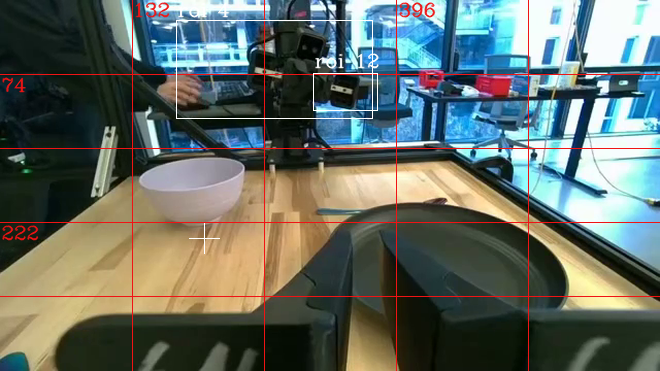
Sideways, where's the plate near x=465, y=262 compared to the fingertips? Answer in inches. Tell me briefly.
That's 5.7 inches right.
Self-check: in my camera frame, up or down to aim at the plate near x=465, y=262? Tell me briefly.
Down, in the camera frame.
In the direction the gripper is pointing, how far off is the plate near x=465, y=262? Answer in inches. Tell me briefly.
Roughly 10.1 inches.
